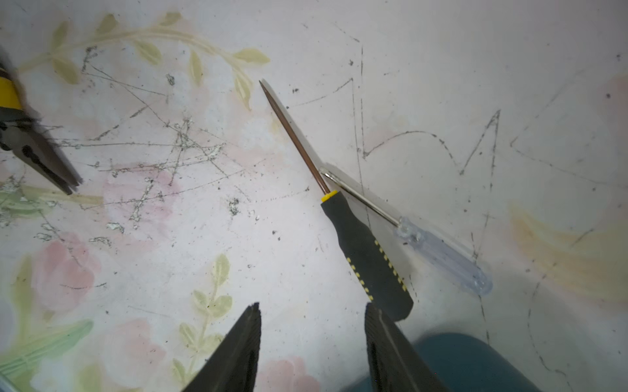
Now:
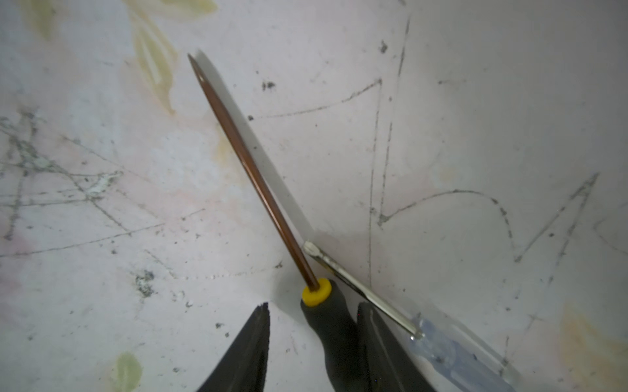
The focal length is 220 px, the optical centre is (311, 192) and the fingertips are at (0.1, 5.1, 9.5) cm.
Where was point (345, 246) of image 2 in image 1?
[345, 173]
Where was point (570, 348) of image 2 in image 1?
[526, 241]
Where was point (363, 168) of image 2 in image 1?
[349, 126]
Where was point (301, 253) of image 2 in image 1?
[318, 173]
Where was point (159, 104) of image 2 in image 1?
[244, 107]
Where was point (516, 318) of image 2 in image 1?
[474, 218]
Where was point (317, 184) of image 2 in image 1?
[325, 137]
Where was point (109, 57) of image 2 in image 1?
[223, 89]
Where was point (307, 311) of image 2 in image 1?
[324, 205]
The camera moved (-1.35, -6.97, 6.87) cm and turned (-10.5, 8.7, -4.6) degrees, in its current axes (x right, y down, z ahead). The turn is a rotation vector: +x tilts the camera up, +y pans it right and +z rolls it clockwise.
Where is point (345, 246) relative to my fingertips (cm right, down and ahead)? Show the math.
Match in image 1: (345, 173)
Lens distortion: small
Corrected for the turn = (345, 173) rotated by (10.5, -8.7, 4.6) degrees = (315, 133)
Shift in y = 133 - 246 = -113 px
Pixels from centre = 133 - 192 = -59 px
Depth = (focal length × move down - pixels from centre × move ahead) / shift = (220 × (-6.97) - (-59) × 6.87) / (-113) = (-1533.4 - (-405.33)) / (-113) = -1128.07 / (-113) = 10.0 cm
Right of the camera = (x - centre x) × depth / focal length = (345 - 311) × 10.0 / 220 = 1.5 cm
Down from the camera = (y - centre y) × depth / focal length = (246 - 192) × 10.0 / 220 = 2.5 cm
From the fingertips = (right, down, depth) - fingertips = (1.5, 2.5, 10.0) - (0.1, 5.1, 9.5) = (1.4, -2.6, 0.5) cm
Would the fingertips close on that exact spot? no
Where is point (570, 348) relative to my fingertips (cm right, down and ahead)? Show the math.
Match in image 1: (526, 241)
Lens distortion: small
Corrected for the turn = (526, 241) rotated by (10.5, -8.7, 4.6) degrees = (462, 210)
Shift in y = 210 - 348 = -138 px
Pixels from centre = 210 - 192 = 18 px
Depth = (focal length × move down - pixels from centre × move ahead) / shift = (220 × (-6.97) - 18 × 6.87) / (-138) = (-1533.4 - 123.66) / (-138) = -1657.06 / (-138) = 12.0 cm
Right of the camera ≈ 14.2 cm
Down from the camera ≈ 8.0 cm
From the fingertips = (right, down, depth) - fingertips = (14.2, 8.0, 12.0) - (0.1, 5.1, 9.5) = (14.1, 2.9, 2.5) cm
Would the fingertips close on that exact spot? no
